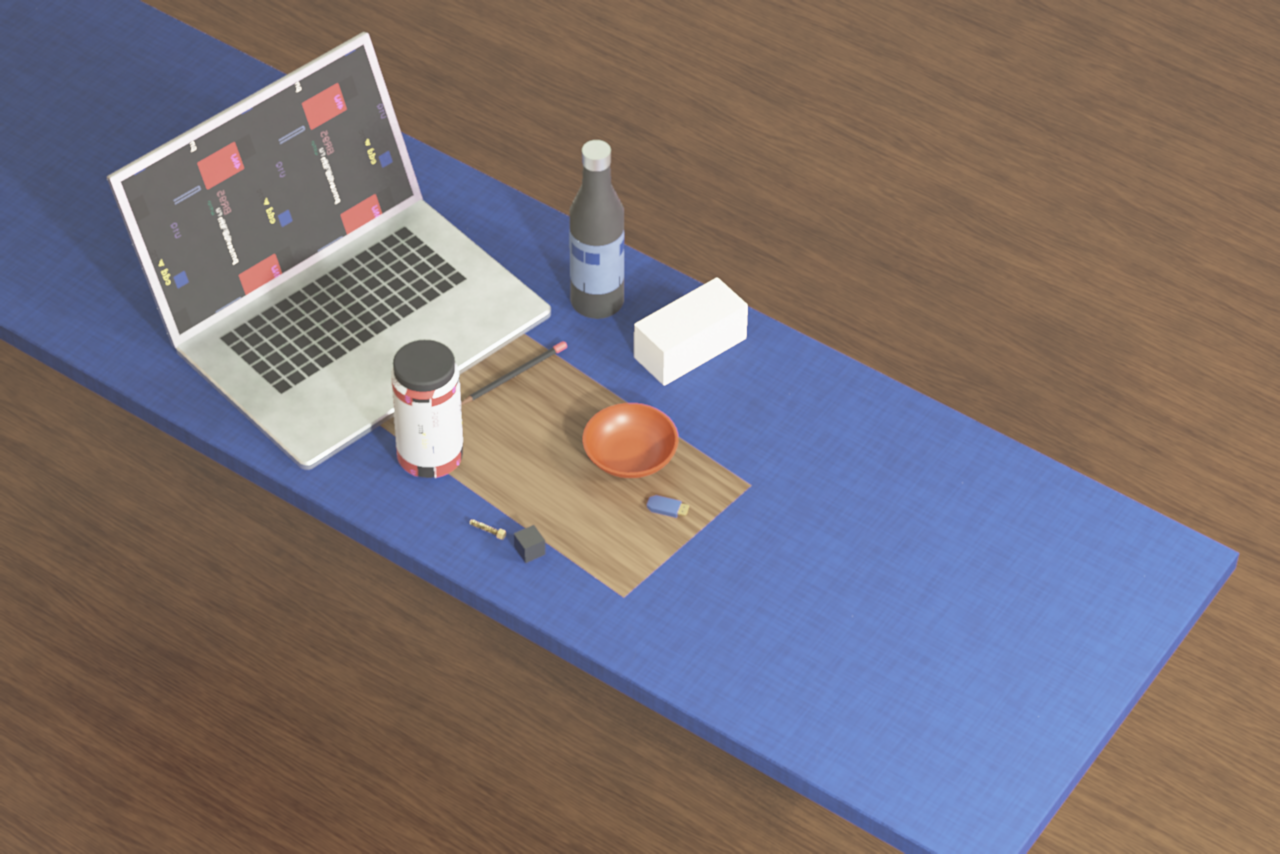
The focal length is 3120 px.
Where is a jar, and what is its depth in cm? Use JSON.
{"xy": [427, 408], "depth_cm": 323.5}
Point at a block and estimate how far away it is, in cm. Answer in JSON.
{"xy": [529, 544], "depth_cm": 323.6}
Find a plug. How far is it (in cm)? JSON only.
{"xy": [667, 506], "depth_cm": 329.2}
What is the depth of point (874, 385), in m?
3.419
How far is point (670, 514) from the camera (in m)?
3.290
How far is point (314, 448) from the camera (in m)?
3.338
